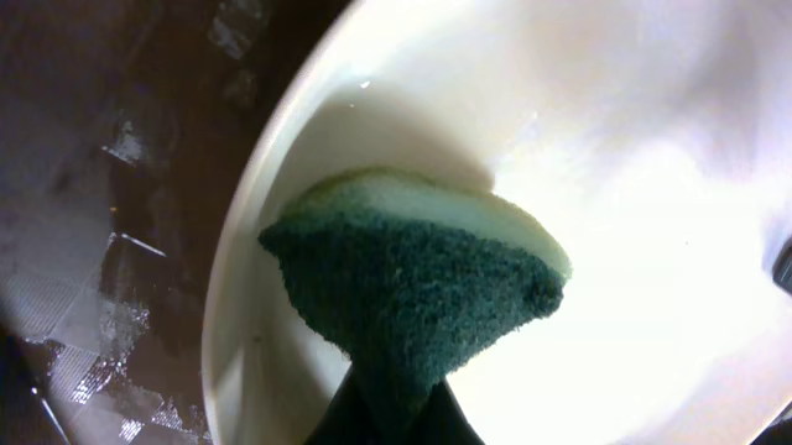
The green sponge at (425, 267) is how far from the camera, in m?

Roughly 0.068 meters.

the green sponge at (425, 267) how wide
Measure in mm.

Around 45 millimeters, I'd say.

